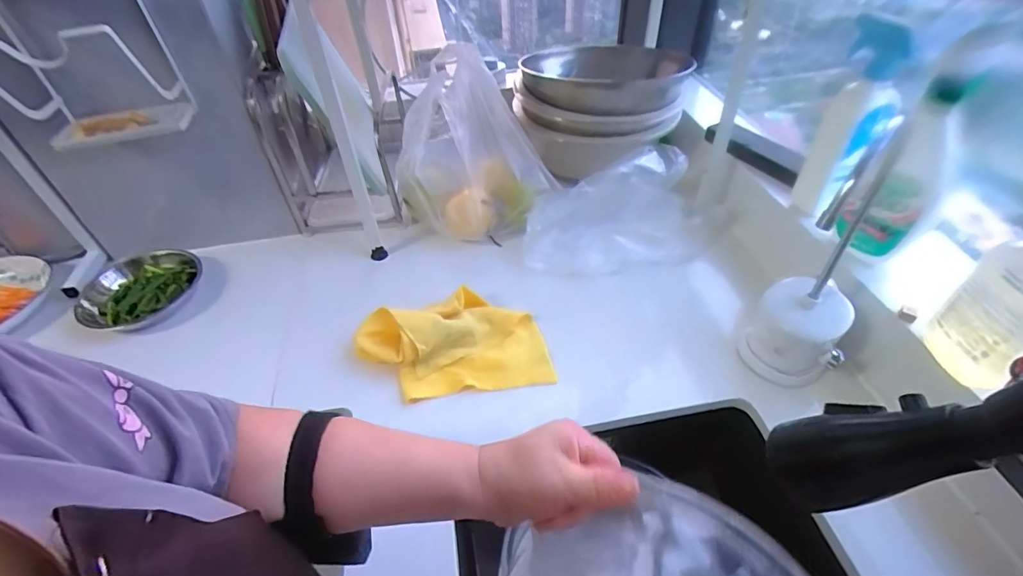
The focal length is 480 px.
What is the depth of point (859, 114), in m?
0.589
